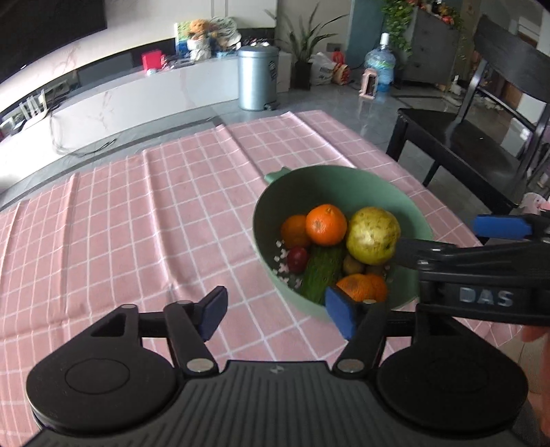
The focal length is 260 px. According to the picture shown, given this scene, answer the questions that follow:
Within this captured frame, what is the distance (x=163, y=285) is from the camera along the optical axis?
28.3 cm

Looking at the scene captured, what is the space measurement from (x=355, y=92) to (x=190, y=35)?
55.15 inches

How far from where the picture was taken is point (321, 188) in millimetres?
329

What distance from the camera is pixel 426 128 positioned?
55.5cm

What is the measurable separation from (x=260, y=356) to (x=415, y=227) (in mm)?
228

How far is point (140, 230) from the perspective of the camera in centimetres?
33.5

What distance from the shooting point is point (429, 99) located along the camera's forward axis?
217.2cm

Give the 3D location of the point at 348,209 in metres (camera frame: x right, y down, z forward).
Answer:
(0.100, -0.029, 0.343)

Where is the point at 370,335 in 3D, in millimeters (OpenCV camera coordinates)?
(30, 34, 74)

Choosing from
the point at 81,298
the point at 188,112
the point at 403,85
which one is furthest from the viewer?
the point at 403,85

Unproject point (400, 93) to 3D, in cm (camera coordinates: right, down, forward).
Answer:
(125.7, -138.5, 210.4)

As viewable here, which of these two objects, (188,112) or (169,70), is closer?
(169,70)

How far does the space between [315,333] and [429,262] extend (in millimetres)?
184

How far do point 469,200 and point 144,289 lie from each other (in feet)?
4.716

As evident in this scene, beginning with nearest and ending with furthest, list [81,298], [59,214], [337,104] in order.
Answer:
[81,298] < [59,214] < [337,104]

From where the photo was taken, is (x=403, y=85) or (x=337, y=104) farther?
(x=403, y=85)

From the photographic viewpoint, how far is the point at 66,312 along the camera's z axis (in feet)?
0.783

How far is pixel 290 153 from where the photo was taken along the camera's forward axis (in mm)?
470

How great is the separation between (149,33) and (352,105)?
1553 mm

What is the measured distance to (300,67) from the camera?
167.4cm

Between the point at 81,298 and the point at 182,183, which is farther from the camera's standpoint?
the point at 182,183

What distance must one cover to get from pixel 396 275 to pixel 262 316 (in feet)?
0.553

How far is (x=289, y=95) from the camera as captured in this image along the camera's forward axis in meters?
1.706
